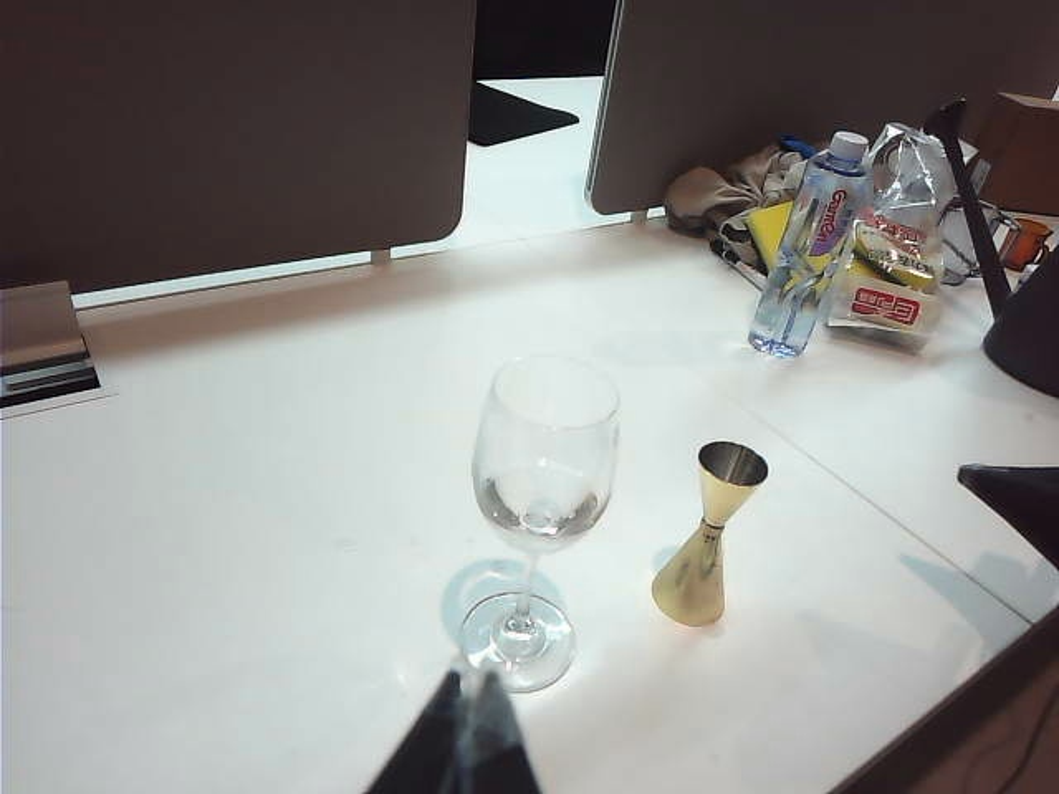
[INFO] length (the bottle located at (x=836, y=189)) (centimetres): 24.2
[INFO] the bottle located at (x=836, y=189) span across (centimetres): 6.4
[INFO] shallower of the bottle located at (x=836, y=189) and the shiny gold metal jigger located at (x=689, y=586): shiny gold metal jigger
